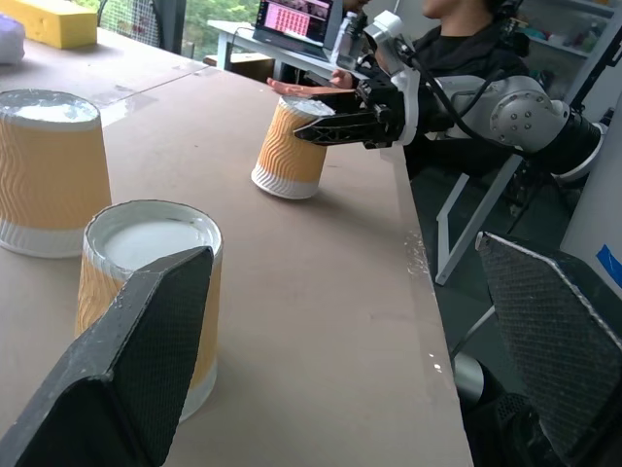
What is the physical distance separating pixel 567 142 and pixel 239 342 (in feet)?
1.20

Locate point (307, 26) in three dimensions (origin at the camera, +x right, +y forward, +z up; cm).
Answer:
(-0.8, 146.9, 80.2)

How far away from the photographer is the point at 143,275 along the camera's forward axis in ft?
0.25

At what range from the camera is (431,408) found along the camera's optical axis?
0.732ft

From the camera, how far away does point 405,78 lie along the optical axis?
34.1 centimetres

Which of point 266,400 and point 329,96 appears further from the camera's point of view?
point 329,96

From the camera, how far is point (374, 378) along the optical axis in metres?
0.23

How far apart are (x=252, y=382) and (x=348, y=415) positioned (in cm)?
5.4

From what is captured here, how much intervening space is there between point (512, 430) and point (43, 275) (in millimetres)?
353

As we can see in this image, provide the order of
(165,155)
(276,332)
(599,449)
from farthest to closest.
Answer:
(165,155), (276,332), (599,449)

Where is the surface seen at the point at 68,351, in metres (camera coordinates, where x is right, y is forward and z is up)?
(-0.039, 0.062, -0.019)

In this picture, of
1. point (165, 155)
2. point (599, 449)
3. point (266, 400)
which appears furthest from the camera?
point (165, 155)

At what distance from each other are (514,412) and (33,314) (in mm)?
353

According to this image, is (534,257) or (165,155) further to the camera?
(165,155)

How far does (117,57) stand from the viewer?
602mm

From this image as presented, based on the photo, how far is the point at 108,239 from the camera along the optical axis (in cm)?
15.3

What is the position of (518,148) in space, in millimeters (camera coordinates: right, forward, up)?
(214, 390, 89)

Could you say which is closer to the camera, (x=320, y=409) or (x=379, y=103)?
(x=320, y=409)

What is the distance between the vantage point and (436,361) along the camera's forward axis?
0.844 ft

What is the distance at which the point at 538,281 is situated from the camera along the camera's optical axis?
0.08m

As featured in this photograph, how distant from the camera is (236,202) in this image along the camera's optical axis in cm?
35.1

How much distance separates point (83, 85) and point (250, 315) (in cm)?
41.3
